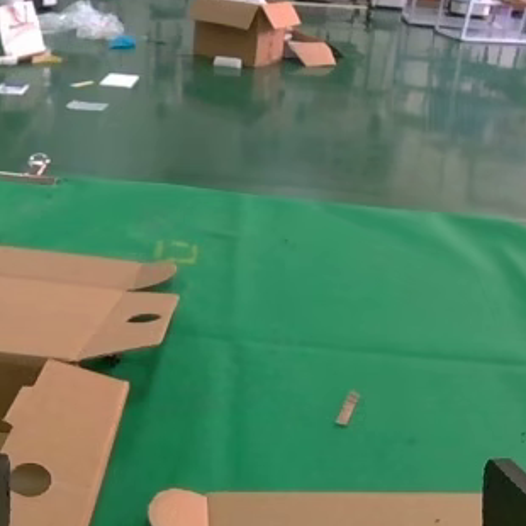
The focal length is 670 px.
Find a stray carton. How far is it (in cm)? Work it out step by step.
Position in the image: (243, 31)
Endpoints: (196, 27), (284, 35)
Size in the image = sqrt((284 - 196)^2 + (35 - 27)^2) = 88 px
Real size: about 55.4 cm
Depth = focal length * real size / size in the image = 670 * 55.4 / 88 = 421.8 cm
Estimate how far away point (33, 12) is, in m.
3.904
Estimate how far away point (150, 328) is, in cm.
44.5
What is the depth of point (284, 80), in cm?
398.8
